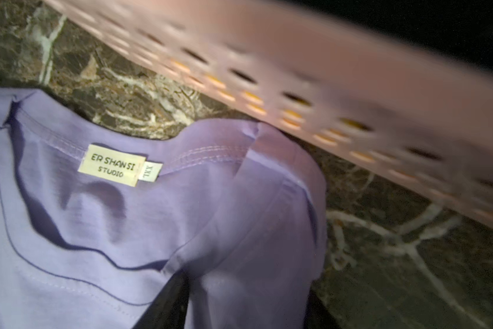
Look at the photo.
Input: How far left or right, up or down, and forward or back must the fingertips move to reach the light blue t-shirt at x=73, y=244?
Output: Estimate: 0.089 meters left, 0.004 meters up and 0.016 meters forward.
